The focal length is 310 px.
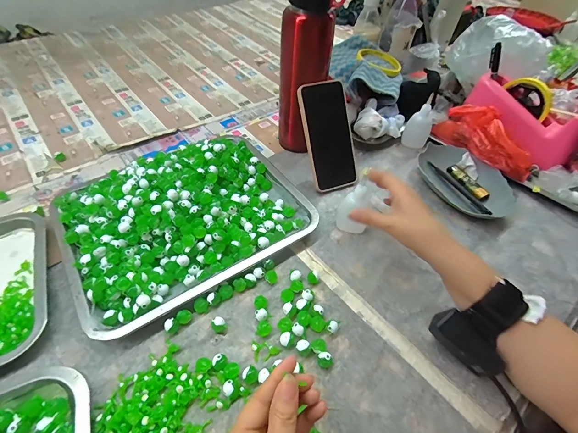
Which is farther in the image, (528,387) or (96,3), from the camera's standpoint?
(96,3)

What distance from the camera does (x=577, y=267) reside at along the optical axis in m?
0.417

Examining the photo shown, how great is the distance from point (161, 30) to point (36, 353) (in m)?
0.883

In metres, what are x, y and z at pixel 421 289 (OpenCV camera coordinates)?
(0.169, 0.093, 0.393)

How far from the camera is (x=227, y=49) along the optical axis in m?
0.834

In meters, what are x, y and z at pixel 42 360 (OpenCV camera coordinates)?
(-0.252, 0.148, 0.315)

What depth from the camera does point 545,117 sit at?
52.5cm

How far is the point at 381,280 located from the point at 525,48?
0.487 meters

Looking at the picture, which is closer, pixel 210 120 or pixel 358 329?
pixel 358 329

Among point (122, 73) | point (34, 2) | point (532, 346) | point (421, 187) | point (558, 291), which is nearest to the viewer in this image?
point (532, 346)

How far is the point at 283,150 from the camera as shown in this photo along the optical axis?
566mm

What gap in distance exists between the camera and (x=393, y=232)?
0.366m

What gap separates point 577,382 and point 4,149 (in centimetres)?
83.1

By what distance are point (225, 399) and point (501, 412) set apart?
272 mm

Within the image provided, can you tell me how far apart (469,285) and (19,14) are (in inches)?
88.88

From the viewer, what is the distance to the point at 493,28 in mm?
544

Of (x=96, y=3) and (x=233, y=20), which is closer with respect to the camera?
(x=233, y=20)

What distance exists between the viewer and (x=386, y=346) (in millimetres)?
343

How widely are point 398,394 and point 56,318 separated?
37.9cm

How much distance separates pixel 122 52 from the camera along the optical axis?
0.770 m

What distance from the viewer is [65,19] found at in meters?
1.670

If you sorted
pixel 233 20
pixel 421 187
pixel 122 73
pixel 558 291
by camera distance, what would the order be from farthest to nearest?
pixel 233 20, pixel 122 73, pixel 421 187, pixel 558 291

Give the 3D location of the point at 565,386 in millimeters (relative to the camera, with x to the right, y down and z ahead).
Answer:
(258, 158, 287)
